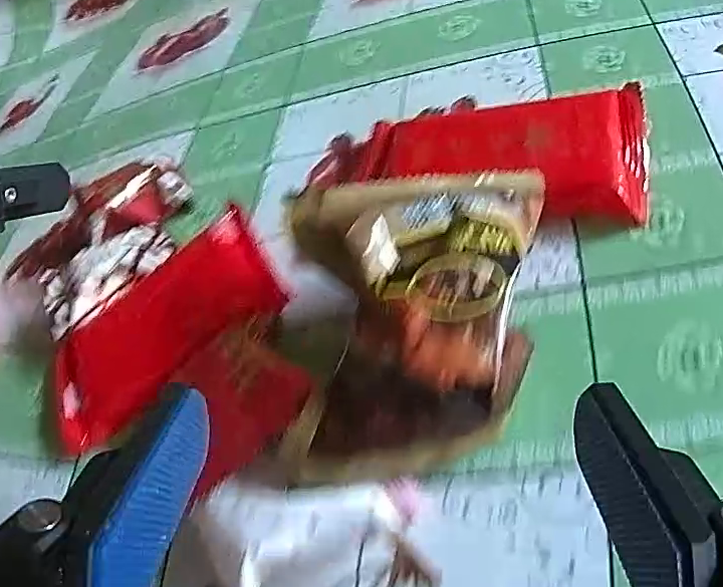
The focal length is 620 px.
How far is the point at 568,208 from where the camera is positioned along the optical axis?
20.2 cm

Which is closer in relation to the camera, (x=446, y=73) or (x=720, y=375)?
(x=720, y=375)

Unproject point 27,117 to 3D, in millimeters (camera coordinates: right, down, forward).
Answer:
(-308, -152, 492)

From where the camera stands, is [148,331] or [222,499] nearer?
[222,499]

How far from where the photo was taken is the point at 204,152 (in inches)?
12.60

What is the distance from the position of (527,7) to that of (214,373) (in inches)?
9.53

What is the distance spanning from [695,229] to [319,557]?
15.2 cm

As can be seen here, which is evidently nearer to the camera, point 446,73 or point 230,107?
point 446,73

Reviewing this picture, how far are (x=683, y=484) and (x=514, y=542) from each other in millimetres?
82

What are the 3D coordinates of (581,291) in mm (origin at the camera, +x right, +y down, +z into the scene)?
(69, 0, 186)

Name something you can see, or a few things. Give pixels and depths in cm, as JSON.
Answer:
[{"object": "white packet", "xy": [298, 542], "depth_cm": 15.2}, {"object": "long red packet", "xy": [519, 151], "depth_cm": 21.1}]

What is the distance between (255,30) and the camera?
0.397 m

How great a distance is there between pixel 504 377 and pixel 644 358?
50 mm

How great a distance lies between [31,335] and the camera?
0.287 meters

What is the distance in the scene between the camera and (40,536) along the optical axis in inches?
2.84

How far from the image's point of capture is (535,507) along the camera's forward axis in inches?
6.06

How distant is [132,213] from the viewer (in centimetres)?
27.7

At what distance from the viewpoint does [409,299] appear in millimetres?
154
